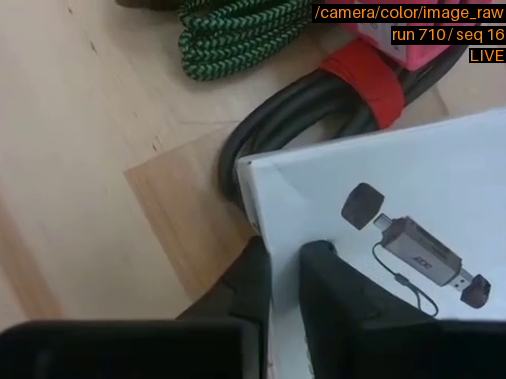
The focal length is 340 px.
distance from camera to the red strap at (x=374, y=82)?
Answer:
0.110 metres from the camera.
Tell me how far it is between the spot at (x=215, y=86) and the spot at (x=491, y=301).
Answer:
It's about 0.118 metres.
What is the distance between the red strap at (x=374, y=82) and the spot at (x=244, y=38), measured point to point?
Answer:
My estimate is 0.043 metres.
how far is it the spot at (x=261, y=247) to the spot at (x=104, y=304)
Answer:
I get 0.047 metres.
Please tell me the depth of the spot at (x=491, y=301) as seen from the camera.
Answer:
It's roughly 0.117 metres from the lens.
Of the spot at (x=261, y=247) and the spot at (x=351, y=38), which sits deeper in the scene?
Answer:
That's the spot at (x=351, y=38).
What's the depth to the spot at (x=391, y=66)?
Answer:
It's about 0.110 metres away.
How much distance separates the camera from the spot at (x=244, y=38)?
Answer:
Its depth is about 0.106 metres.
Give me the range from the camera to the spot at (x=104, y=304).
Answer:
Looks like 0.096 metres.
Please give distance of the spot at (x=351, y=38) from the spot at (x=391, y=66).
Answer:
About 0.021 metres.
